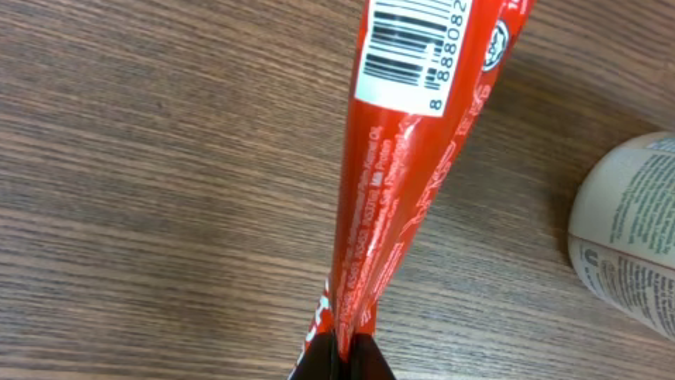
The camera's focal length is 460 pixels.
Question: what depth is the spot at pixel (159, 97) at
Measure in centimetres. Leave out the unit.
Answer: 12.4

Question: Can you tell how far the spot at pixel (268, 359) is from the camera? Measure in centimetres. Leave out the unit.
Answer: 15.1

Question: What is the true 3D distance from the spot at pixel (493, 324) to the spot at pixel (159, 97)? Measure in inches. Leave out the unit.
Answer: 5.5

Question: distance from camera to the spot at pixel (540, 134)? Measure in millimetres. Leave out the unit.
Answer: 156

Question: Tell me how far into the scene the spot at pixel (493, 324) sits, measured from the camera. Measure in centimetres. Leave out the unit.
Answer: 17.1

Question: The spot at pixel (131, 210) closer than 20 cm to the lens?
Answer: yes

